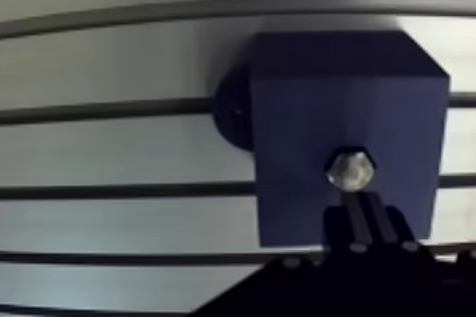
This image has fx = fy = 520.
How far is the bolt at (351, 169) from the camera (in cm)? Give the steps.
Physical size ≈ 1.7 cm
Opposite edges: (335, 186), (366, 155)
Apparent size = √((366 − 335)² + (186 − 155)²) = 44 px
Distance from the camera = focal length × physical size / apparent size = 520 × 1.7 / 44 = 20.1 cm
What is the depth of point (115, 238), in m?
0.30
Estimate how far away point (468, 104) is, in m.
0.27
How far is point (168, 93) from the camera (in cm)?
25.9
